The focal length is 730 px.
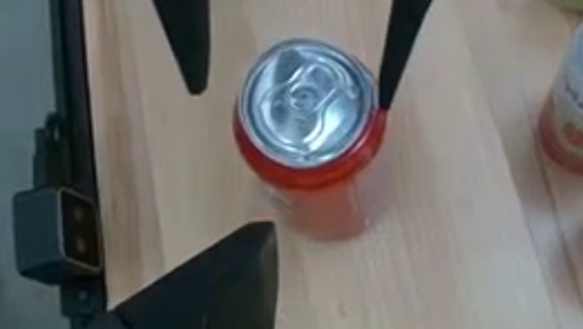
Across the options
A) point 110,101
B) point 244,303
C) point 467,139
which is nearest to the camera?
point 244,303

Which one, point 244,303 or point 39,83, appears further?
point 39,83

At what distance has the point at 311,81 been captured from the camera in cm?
31.1

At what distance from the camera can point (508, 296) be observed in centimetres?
37.5

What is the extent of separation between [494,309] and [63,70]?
0.32m

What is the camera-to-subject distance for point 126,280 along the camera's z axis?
452 millimetres

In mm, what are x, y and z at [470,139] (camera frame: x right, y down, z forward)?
(103, -14, 405)

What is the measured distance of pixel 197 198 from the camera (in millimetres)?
421

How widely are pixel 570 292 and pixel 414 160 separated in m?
0.13

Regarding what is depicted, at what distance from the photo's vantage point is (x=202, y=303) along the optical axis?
0.08m

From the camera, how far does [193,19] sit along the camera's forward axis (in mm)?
273

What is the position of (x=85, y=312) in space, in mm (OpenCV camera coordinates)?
(-113, 84, 445)

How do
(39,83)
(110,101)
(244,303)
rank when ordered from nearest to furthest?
(244,303), (110,101), (39,83)

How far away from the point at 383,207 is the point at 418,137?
0.150 ft

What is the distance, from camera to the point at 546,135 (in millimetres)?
425

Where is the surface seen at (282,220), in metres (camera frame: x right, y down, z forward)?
(-0.003, 0.030, 0.407)

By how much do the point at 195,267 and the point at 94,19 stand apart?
18.05 inches

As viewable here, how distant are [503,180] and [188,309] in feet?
1.13

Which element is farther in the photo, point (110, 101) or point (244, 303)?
point (110, 101)

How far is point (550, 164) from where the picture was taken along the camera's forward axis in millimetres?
439

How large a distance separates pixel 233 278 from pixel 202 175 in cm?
34.5

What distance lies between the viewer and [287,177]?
0.31 metres
